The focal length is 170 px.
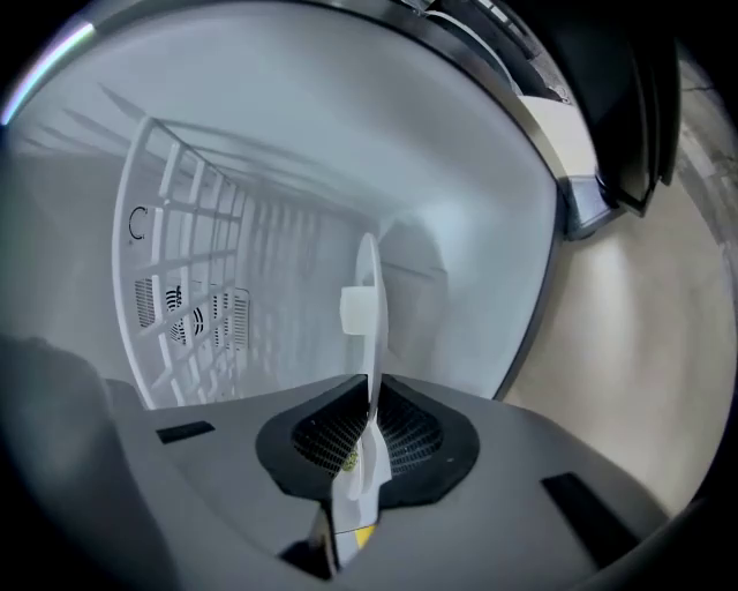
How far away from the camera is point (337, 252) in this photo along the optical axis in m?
0.224

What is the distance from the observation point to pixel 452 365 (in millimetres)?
85

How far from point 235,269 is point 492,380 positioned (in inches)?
10.73

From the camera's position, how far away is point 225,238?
0.176 metres

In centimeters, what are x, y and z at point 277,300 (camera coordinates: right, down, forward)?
(-12.6, 1.2, 22.1)

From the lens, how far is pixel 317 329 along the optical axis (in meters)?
0.248

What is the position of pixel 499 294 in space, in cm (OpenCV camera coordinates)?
(5.8, 0.1, 6.7)

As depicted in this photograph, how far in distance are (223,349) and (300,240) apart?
20.0 centimetres

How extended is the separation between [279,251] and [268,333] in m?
0.118

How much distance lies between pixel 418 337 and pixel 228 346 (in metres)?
0.268

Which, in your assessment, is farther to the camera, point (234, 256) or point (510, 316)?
point (234, 256)

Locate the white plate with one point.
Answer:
(367, 271)

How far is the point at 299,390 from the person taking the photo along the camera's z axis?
0.248ft

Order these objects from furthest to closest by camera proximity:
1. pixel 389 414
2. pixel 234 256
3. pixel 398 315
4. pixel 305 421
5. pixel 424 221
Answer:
pixel 234 256
pixel 398 315
pixel 424 221
pixel 389 414
pixel 305 421

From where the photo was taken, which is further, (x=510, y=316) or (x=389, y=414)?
(x=389, y=414)

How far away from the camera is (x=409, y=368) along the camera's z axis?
0.114 meters

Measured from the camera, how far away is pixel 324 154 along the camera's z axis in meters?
0.072

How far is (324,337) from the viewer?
0.830 feet
